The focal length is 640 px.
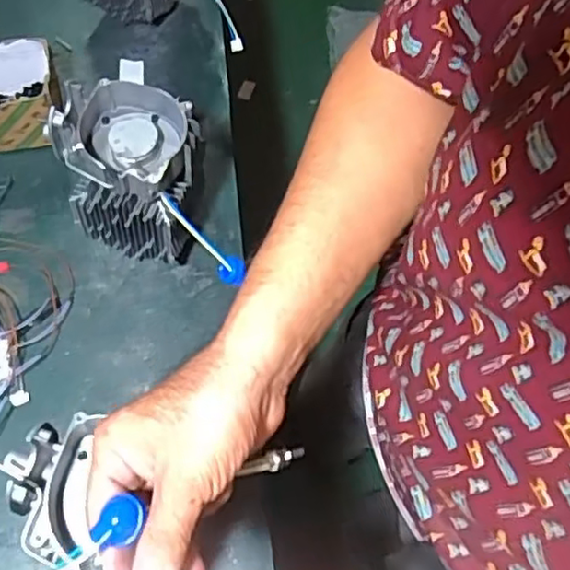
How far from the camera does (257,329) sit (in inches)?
13.94

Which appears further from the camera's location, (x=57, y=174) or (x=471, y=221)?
(x=57, y=174)

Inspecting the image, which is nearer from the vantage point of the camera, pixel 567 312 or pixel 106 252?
pixel 567 312

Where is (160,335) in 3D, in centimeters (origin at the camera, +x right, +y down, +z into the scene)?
(-14.7, 5.8, 74.8)

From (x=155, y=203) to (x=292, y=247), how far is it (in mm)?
305

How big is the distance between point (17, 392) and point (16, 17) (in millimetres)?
577

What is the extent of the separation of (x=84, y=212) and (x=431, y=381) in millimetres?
448

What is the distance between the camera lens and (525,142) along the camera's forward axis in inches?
10.20

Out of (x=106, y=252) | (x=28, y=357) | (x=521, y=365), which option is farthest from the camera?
(x=106, y=252)

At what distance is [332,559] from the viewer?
38.31 inches

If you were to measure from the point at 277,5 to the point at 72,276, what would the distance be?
1.532 meters

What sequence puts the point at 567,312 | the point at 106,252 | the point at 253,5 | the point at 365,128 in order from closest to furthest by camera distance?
the point at 567,312
the point at 365,128
the point at 106,252
the point at 253,5

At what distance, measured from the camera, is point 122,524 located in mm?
330

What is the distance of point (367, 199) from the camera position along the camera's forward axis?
388 millimetres

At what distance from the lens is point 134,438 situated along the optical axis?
0.348 metres

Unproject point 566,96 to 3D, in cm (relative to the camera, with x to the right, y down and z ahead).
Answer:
(9.6, -6.7, 23.9)

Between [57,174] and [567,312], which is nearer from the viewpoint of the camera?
[567,312]

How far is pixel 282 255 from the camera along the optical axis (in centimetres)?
36.8

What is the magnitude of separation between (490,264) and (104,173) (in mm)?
414

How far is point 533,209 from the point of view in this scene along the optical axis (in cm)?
25.8

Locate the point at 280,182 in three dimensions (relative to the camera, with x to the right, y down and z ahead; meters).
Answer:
(-0.020, -0.313, 1.954)

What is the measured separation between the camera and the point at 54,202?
793 mm

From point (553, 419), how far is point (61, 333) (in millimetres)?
569
